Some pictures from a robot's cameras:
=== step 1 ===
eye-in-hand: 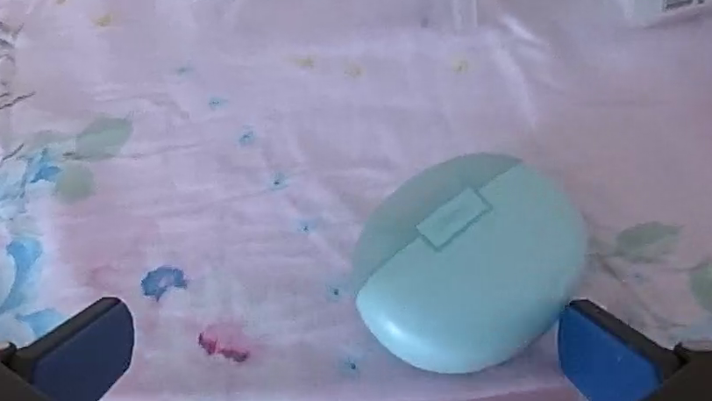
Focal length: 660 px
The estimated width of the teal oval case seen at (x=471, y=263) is 5.8 cm.
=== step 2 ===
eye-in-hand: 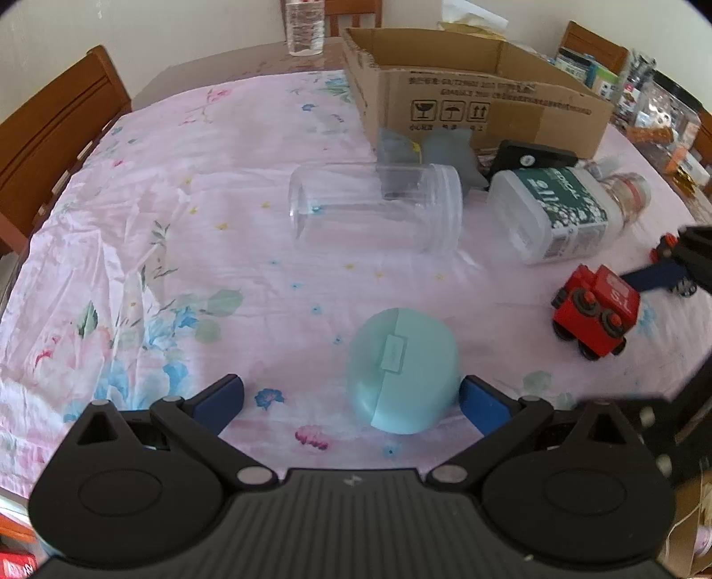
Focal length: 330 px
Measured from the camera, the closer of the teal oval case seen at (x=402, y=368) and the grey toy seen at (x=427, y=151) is the teal oval case.
